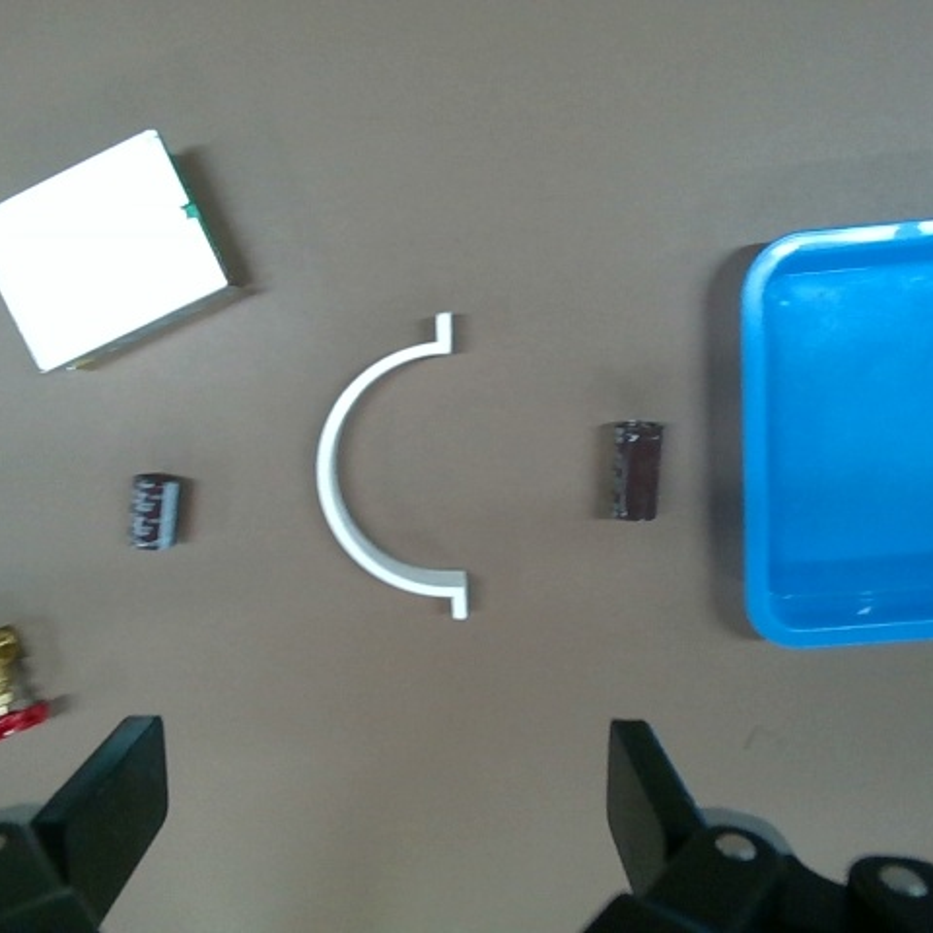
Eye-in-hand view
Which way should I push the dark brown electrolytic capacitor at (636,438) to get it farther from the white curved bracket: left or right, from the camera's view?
right
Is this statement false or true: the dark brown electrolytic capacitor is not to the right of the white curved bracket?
false
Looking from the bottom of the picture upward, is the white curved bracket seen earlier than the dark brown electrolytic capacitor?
yes
